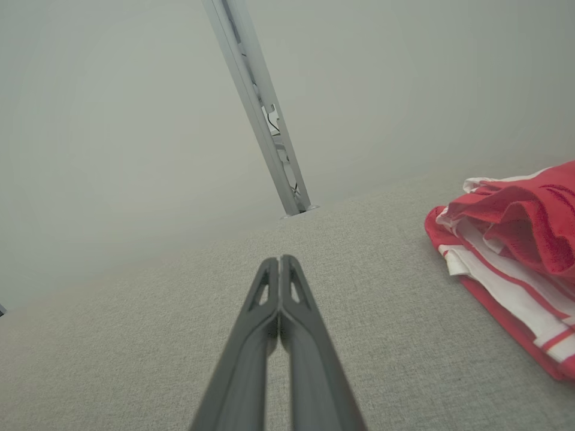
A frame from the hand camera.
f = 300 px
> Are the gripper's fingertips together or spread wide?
The gripper's fingertips are close together.
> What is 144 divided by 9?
It's 16.
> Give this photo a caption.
A robot gripper points across a plain grey surface towards a metal post, with crumpled red and white cloth to the right.
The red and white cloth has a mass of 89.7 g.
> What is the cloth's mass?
The cloth's mass is 89.7 g.
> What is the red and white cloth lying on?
It is lying on the grey, textured surface.
> Depth order question: does the point located at (557,263) come after pixel (398,307) going away from the camera? Reply YES or NO.
NO
